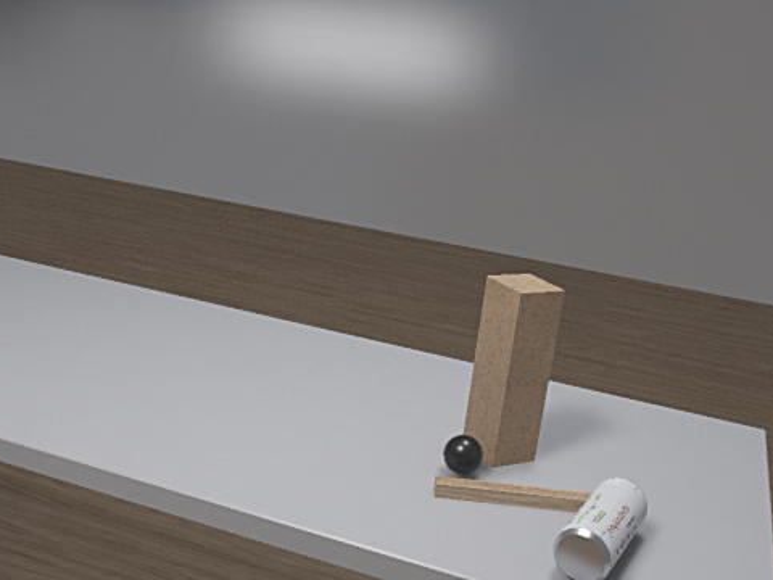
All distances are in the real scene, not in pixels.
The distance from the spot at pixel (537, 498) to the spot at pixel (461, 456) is 0.089 metres.
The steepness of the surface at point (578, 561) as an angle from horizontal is 90 deg.
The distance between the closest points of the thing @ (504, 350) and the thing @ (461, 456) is 0.021 metres.
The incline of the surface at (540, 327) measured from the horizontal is 90 deg.
